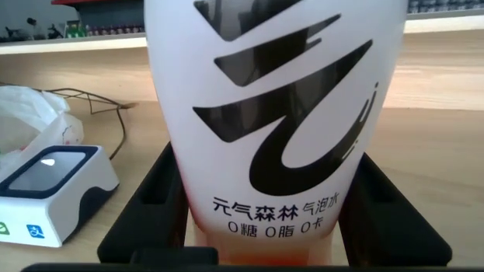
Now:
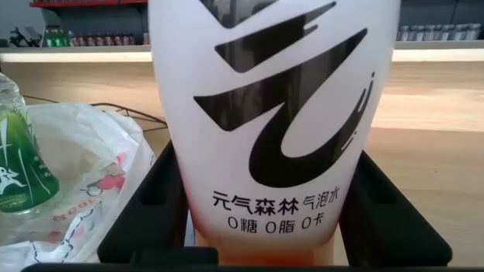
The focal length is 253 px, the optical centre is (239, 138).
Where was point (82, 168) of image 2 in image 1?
[29, 141]
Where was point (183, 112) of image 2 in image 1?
moved
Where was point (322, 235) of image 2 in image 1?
on the gripper
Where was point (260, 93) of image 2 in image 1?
moved
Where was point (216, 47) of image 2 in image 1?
moved
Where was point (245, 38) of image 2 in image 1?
moved
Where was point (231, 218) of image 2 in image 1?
moved
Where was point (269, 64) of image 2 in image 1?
moved
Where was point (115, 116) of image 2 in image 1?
[50, 97]
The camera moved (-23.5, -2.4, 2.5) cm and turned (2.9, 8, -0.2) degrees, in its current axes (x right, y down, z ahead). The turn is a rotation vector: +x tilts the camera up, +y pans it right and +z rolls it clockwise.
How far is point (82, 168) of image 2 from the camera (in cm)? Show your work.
Match in image 1: (29, 141)
Lens distortion: small
Corrected for the turn = (29, 141) rotated by (-2.9, -8, 0.2) degrees = (-40, 154)
Parallax in x = -40 - 82 = -122 px
Pixels from centre = -40 - 239 = -279 px
Depth = (focal length * move right - pixels from centre * move ahead) / parallax = (253 * (-23.5) - (-279) * 2.5) / (-122) = (-5945.5 - (-697.5)) / (-122) = -5248 / (-122) = 43.0 cm
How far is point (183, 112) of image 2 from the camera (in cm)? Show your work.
Match in image 1: it moved, so can't triangulate
Depth by eye ≈ 6.5 cm
